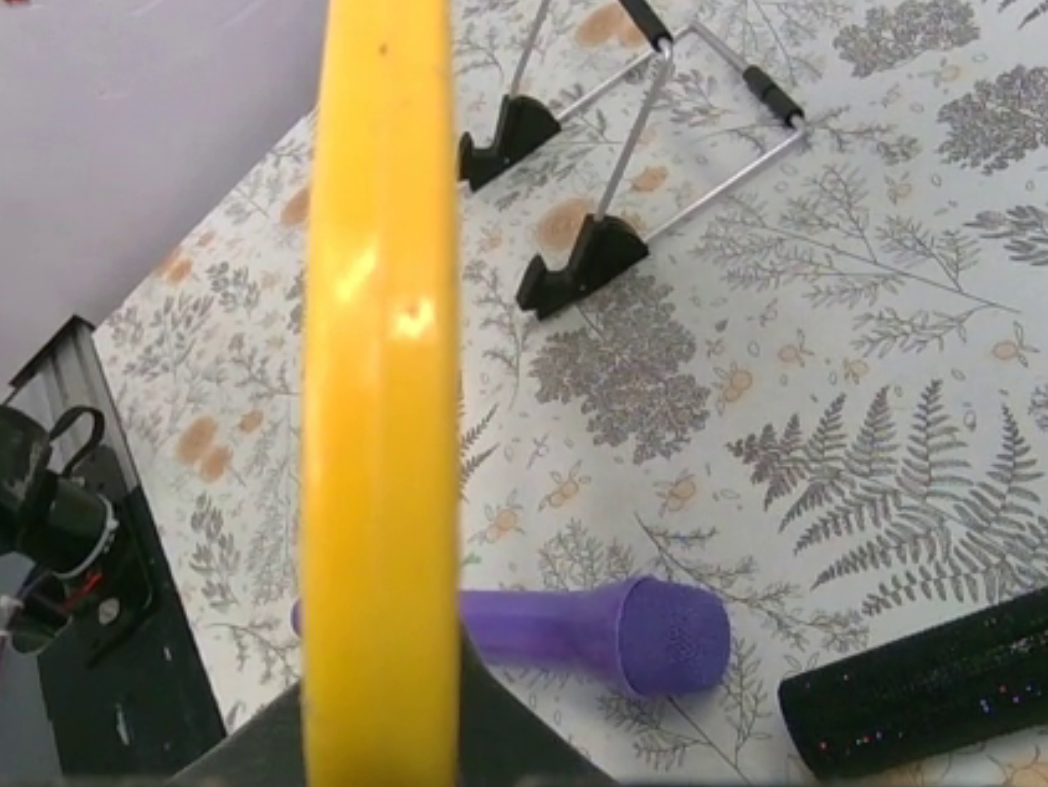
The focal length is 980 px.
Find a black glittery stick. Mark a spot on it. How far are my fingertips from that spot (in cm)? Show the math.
Where the fingertips would meet: at (401, 613), depth ≈ 14.9 cm
Black glittery stick: at (1007, 676), depth ≈ 30.4 cm
Ahead = object depth − fingertip depth = 30.4 − 14.9 = 15.5 cm
Right of the fingertips ≈ 18.9 cm
Down from the fingertips ≈ 4.0 cm
Straight-line distance = √(ahead² + right² + down²) = √(15.5² + 18.9² + 4.0²) = 24.8 cm
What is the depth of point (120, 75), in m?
0.825
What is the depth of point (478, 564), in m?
0.496
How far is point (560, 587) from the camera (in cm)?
46.1
